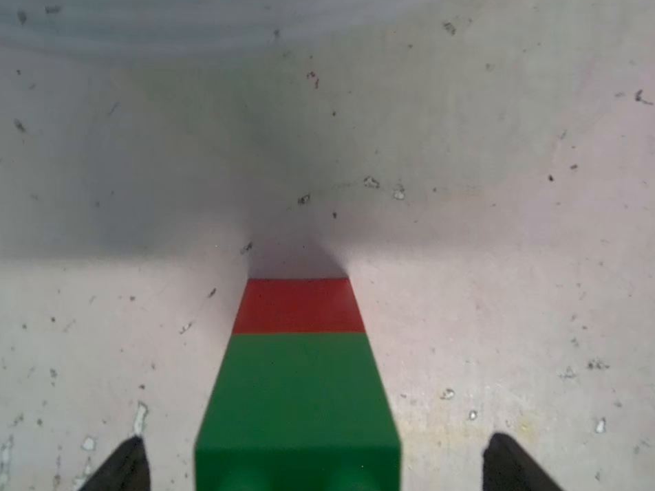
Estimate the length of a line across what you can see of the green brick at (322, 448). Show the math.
Actual span ≈ 3.1 cm
Edges: (195, 448), (400, 448)
Span in pixels = 400 − 195 = 205 px
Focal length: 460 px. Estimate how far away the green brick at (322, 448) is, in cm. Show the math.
Depth = focal length × actual span / span in pixels = 460 × 3.1 / 205 = 7.0 cm
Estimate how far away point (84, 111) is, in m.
0.137
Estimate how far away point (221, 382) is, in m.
0.087
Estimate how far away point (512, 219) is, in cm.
14.3
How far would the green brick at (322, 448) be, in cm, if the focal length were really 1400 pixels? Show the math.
Depth = focal length × actual span / span in pixels = 1400 × 3.1 / 205 = 21.2 cm
